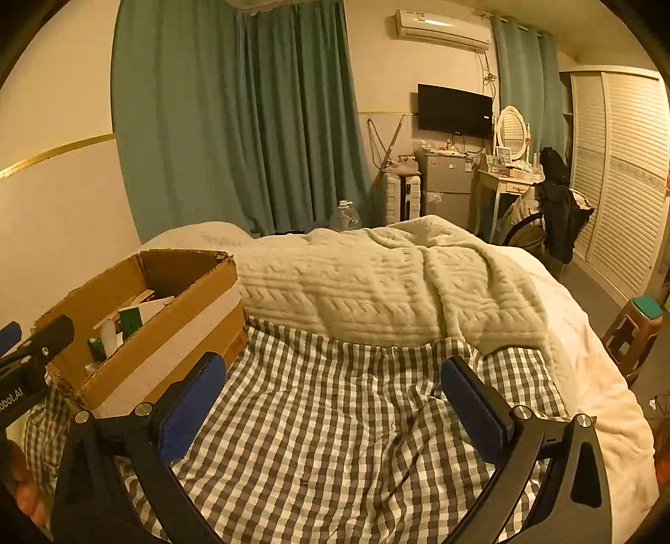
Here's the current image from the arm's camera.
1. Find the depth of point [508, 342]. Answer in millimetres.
315 mm
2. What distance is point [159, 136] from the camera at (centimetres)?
83.5 cm
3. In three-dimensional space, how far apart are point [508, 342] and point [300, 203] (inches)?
85.5 in
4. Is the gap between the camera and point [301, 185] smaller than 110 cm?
no
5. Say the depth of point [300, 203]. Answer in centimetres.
225.6 cm
